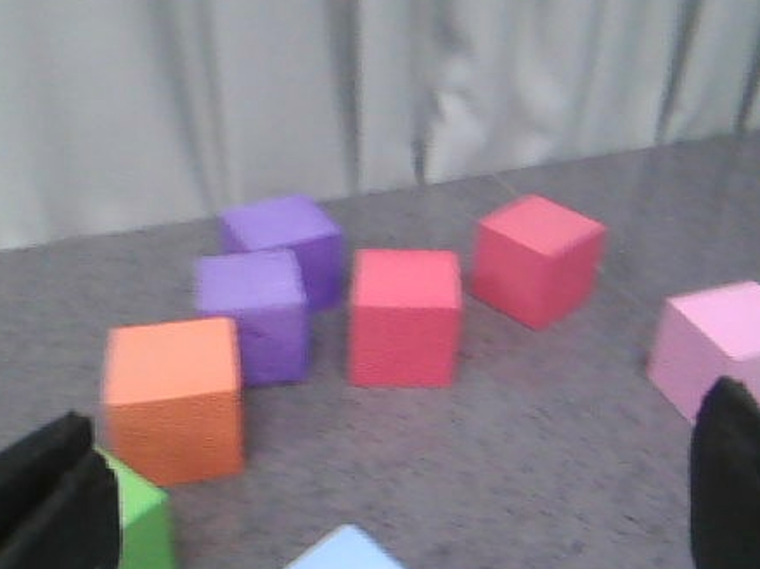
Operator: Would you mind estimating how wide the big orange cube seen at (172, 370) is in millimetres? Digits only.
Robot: 61
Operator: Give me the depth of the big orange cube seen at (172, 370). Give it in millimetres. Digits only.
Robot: 416
